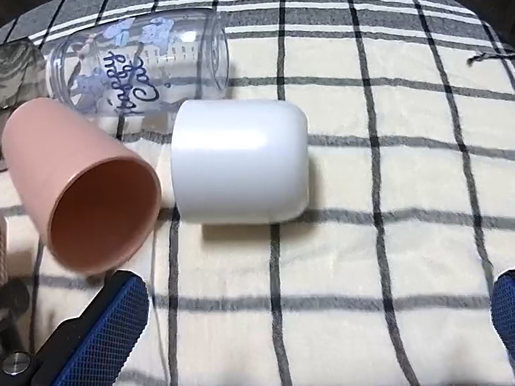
[request] From the camera's view, to reach the pink cup at x=92, y=198, which way must the white cup at x=238, y=158 travel horizontally?
[reply] left
[request] Is the measured width of the white cup at x=238, y=158 below 0.045 metres? (yes/no)
[reply] no
